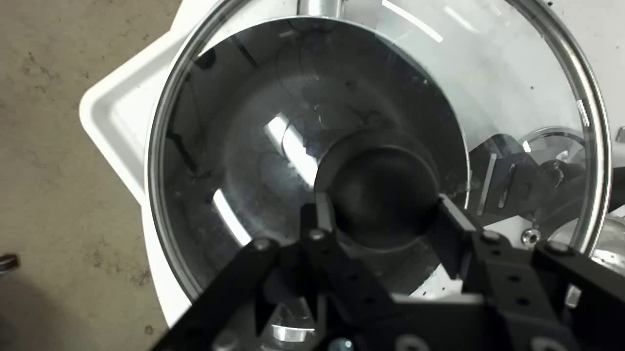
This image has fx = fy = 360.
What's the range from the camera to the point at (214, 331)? 8.3 cm
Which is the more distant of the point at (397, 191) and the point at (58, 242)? the point at (58, 242)
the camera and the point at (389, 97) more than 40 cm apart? no
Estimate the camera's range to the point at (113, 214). 115.8 cm
